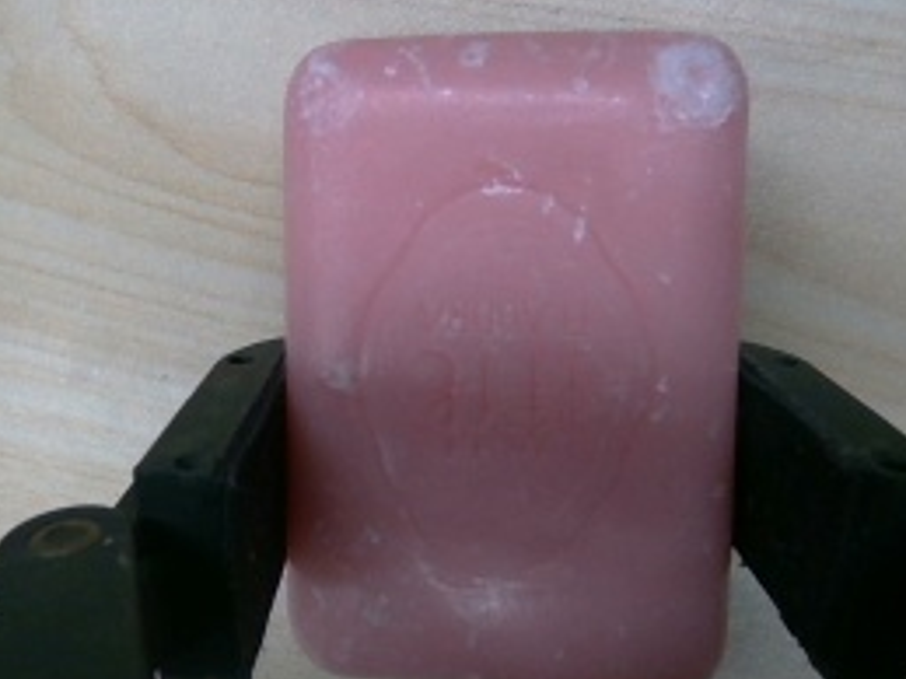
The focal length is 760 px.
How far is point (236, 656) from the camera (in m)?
0.071
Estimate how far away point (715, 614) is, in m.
0.074
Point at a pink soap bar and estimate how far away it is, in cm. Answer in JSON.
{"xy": [515, 162], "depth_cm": 6.8}
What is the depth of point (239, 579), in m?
0.071
